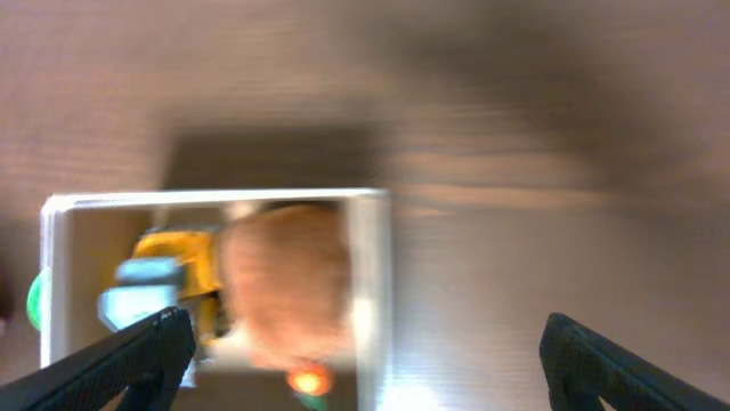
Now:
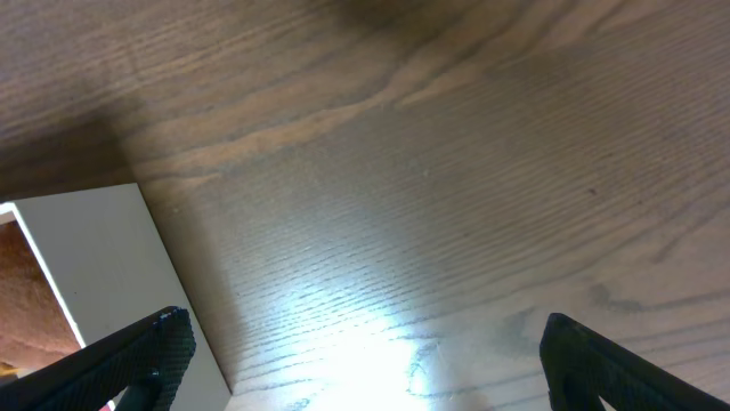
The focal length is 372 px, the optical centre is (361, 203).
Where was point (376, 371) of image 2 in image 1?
out of view
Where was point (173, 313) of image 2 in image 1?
on the gripper
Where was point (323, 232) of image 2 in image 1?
[517, 294]
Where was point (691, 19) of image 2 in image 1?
out of view
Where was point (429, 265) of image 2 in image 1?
hidden
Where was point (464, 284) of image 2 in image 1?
hidden
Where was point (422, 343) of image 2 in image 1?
out of view
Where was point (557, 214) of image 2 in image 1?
out of view
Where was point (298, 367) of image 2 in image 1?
out of view
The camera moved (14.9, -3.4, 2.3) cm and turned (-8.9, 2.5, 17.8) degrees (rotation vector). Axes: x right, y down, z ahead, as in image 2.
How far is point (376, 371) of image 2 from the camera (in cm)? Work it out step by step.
Match in image 1: out of view, so can't triangulate
Depth ≈ 29.5 cm
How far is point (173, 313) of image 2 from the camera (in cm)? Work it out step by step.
Match in image 1: it moves with the camera, so can't triangulate
Depth ≈ 8.9 cm
